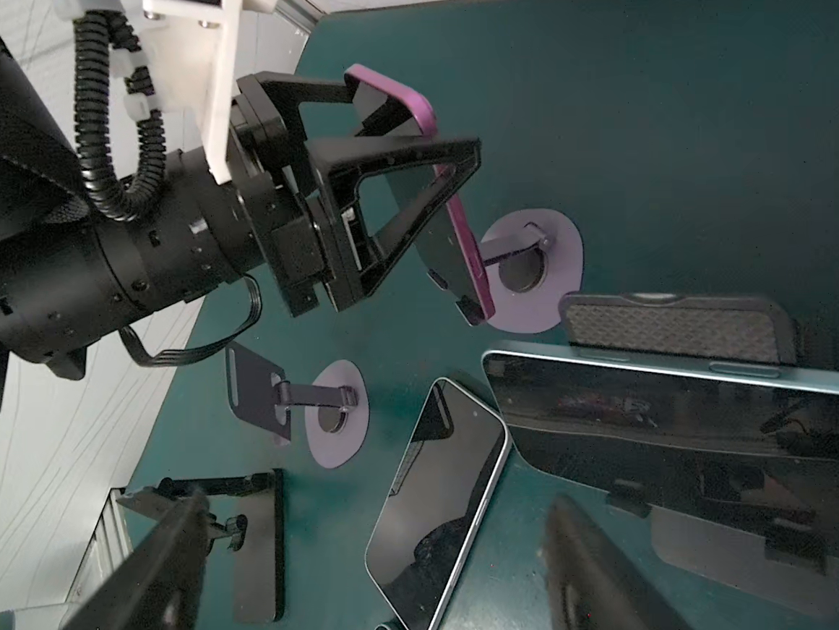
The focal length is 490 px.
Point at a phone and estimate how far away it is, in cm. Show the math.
Pixel: (461, 440)
Edges: (393, 609), (477, 398)
Size in pixels = √((477 − 393)² + (609 − 398)²) = 227 px
Actual size ≈ 14.9 cm
Distance from the camera = focal length × actual size ÷ size in pixels = 490 × 14.9 ÷ 227 = 32.2 cm
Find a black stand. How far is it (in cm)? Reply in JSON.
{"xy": [254, 531], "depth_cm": 46.1}
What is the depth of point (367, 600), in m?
0.358
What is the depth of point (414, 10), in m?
0.531
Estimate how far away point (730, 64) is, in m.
0.284
